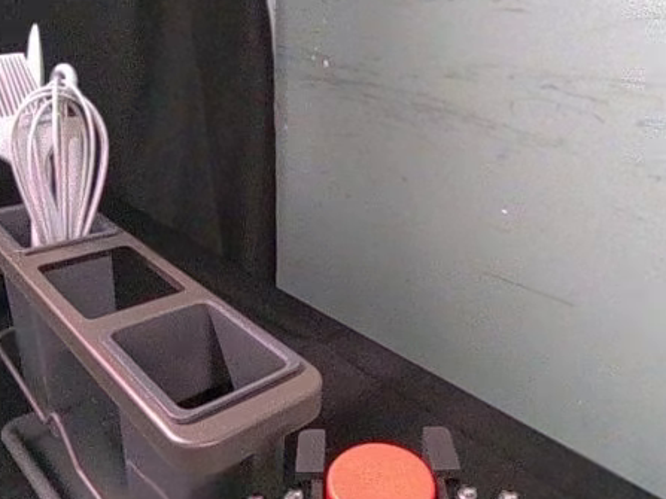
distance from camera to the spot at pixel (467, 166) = 76cm
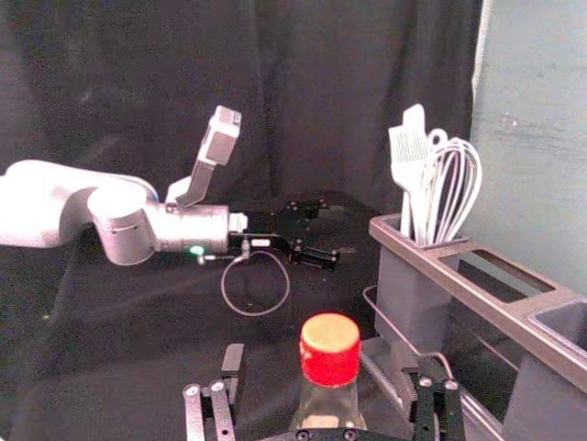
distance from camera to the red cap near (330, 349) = 17cm
